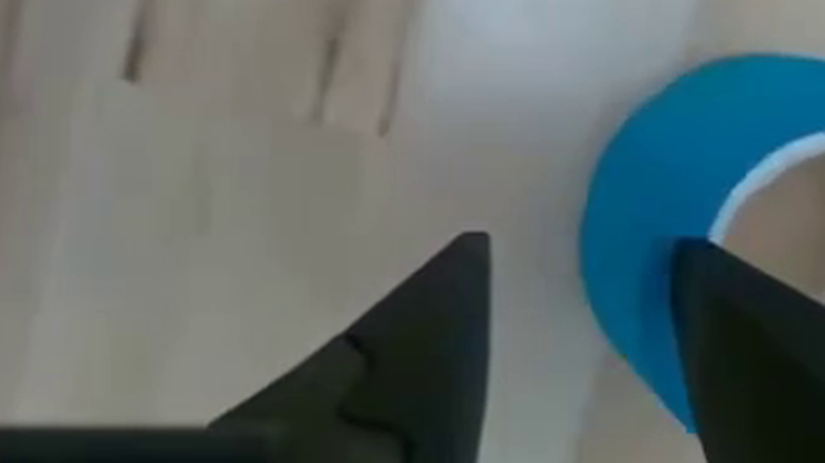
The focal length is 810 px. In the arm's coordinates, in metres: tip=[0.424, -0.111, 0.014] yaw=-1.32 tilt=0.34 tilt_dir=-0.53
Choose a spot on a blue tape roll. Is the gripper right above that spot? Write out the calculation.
Blue tape roll: at (751, 102)
Where the gripper would land: (538, 227)
Gap right in the picture ≈ 0.028 m
Gap up in the picture ≈ 0.021 m
Picture right, in the arm's axes = (cos(yaw), sin(yaw)) = (cos(-1.32), sin(-1.32)) = (0.248, -0.969)
Picture up, in the arm's axes = (-sin(yaw), cos(yaw)) = (0.969, 0.248)
Move = gap right × picture right + gap up × picture up = 0.028 × (0.248, -0.969) + 0.021 × (0.969, 0.248) = (0.027, -0.022) m
Goal = tip + move = (0.424, -0.111) + (0.027, -0.022) = (0.451, -0.133) m
Length of the move = √(0.027² + (-0.022)²) = 0.035 m
Lined up (within 0.02 m)? 0.035 ≥ 0.02, so no
